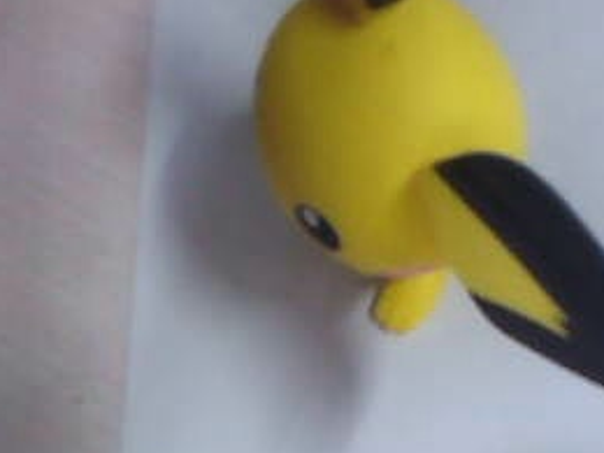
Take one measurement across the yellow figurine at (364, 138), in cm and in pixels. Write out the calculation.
Physical span ≈ 2.8 cm
Edges: (270, 180), (513, 74)
Span in the image = sqrt((513 - 270)^2 + (180 - 74)^2) = 265 px
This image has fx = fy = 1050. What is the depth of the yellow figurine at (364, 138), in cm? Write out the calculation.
Distance from the camera = focal length * physical span / span in the image = 1050 * 2.8 / 265 = 11.1 cm
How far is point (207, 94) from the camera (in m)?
0.159
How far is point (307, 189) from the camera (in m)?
0.110
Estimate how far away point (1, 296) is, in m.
0.156
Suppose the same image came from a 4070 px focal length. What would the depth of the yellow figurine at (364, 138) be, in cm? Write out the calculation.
Distance from the camera = focal length * physical span / span in the image = 4070 * 2.8 / 265 = 43.0 cm
